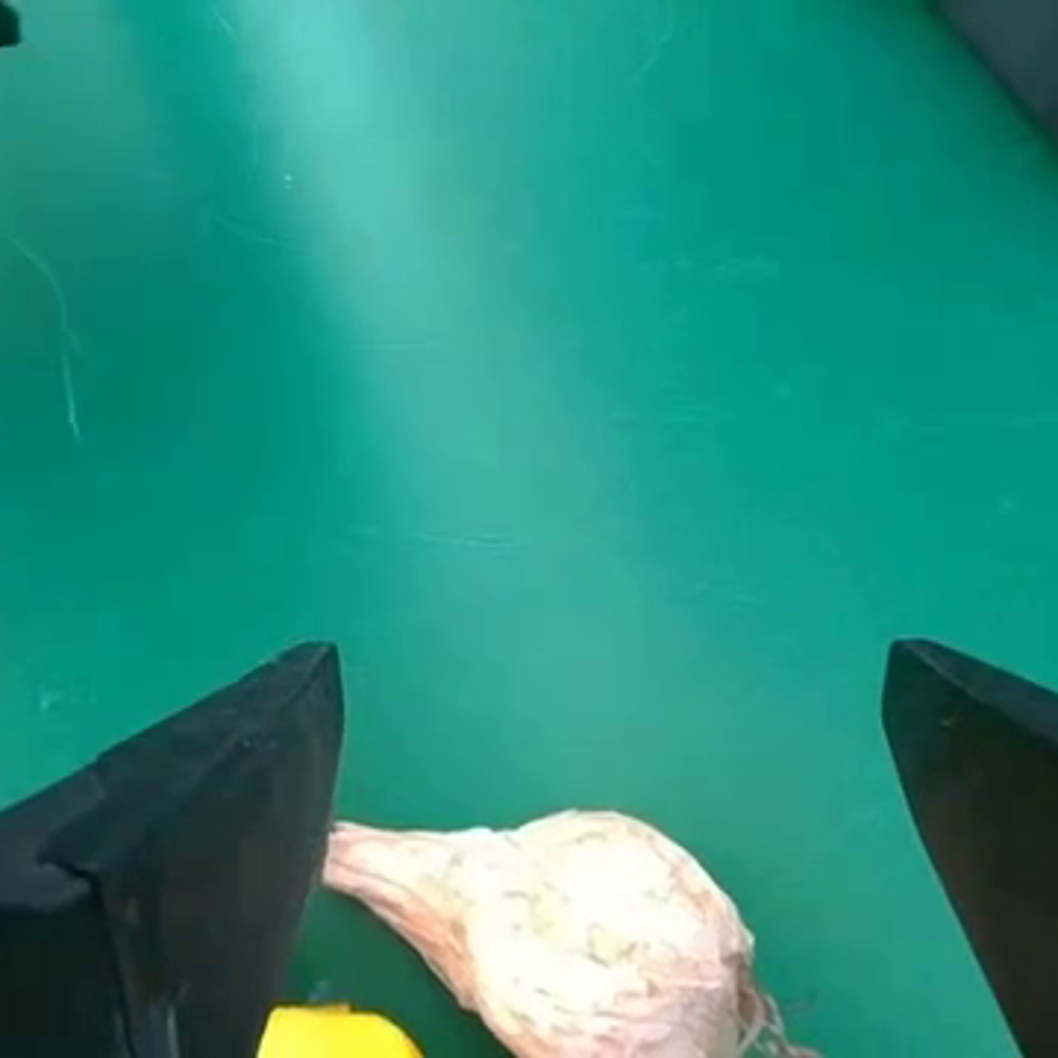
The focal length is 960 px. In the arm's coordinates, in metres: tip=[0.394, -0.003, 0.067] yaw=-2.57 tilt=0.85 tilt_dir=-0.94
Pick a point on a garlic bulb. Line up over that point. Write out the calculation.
Garlic bulb: pixel (565, 912)
Going straight down, the gripper lands at: (605, 794)
Offset right in the picture ≈ -0.007 m
Offset up in the picture ≈ -0.018 m
Picture right, in the arm's axes = (cos(yaw), sin(yaw)) = (cos(-2.57), sin(-2.57)) = (-0.841, -0.541)
Picture up, in the arm's axes = (-sin(yaw), cos(yaw)) = (0.541, -0.841)
Move = offset right × picture right + offset up × picture up = -0.007 × (-0.841, -0.541) + (-0.018) × (0.541, -0.841) = (-0.004, 0.019) m
New position = tip + move = (0.394, -0.003) + (-0.004, 0.019) = (0.390, 0.016) m
Distance to move = √((-0.004)² + 0.019²) = 0.019 m
Lined up to begin with (within 0.02 m)? 0.019 < 0.02, so yes
